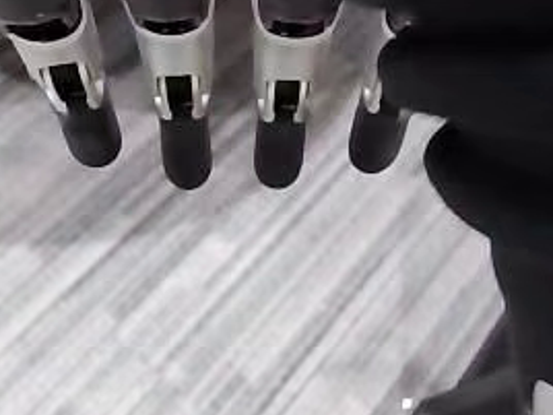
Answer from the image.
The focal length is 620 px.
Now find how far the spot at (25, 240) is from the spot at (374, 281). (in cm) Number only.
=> 37.2
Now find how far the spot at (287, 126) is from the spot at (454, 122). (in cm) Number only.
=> 12.0
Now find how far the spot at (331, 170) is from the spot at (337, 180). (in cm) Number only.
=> 1.5
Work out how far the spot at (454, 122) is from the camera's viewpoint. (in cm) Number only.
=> 6.9
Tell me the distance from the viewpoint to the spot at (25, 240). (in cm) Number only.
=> 63.0
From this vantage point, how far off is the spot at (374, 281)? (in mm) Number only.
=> 693
